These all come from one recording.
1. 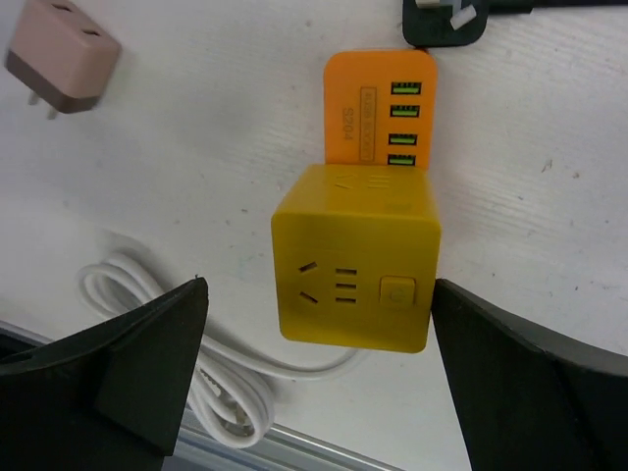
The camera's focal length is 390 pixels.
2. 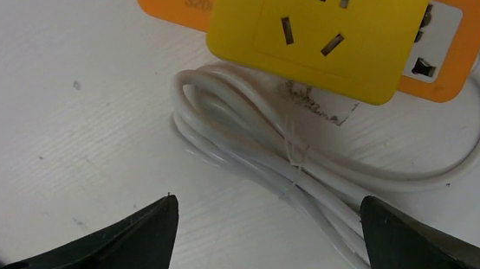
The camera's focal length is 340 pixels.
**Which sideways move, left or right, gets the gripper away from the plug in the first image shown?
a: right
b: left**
a

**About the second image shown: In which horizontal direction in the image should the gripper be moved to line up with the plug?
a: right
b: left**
a

